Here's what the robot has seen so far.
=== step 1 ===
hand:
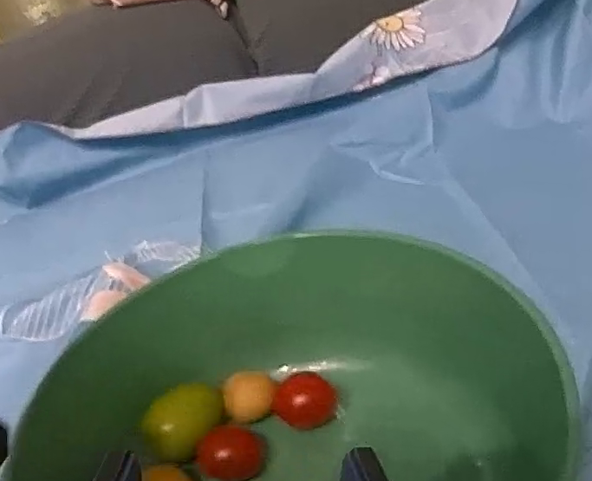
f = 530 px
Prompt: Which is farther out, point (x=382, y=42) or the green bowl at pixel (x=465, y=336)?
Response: point (x=382, y=42)

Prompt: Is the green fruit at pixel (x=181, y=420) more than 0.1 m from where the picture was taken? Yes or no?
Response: yes

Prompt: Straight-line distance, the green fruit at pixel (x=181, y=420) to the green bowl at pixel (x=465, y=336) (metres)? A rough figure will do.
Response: 0.13 m

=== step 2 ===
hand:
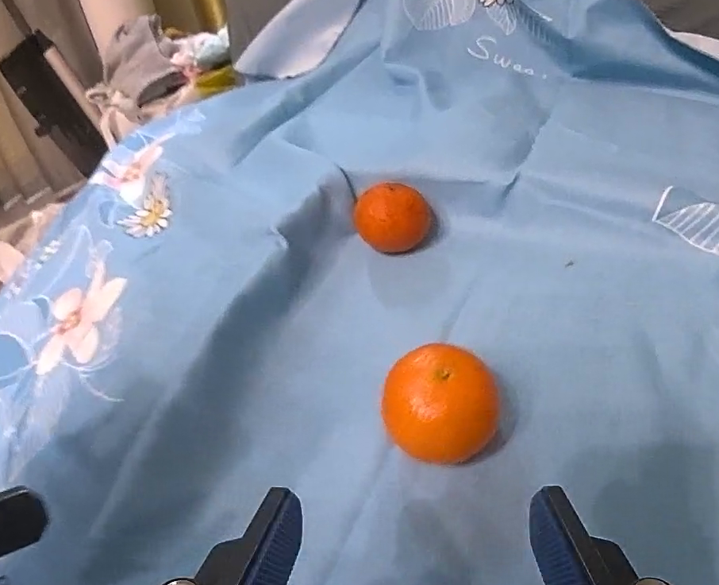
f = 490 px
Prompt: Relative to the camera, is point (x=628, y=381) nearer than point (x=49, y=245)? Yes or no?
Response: yes

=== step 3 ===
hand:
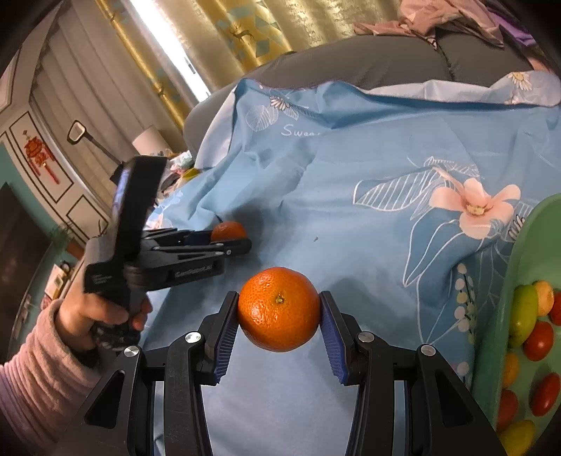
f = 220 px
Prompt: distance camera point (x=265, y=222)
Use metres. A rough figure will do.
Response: 0.26 m

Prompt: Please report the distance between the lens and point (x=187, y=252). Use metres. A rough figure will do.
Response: 0.18 m

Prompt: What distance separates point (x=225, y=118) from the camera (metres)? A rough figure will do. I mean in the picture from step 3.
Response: 0.49 m

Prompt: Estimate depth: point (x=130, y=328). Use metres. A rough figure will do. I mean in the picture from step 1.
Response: 0.24 m

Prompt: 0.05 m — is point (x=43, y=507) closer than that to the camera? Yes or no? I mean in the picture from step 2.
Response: no

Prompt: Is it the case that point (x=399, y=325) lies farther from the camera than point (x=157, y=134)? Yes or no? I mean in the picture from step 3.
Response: no

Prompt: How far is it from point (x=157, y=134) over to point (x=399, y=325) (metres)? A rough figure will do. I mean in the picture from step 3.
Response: 1.27 m

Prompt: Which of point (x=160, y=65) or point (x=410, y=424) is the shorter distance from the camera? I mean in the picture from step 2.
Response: point (x=410, y=424)

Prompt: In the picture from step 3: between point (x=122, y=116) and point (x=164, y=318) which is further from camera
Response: point (x=122, y=116)

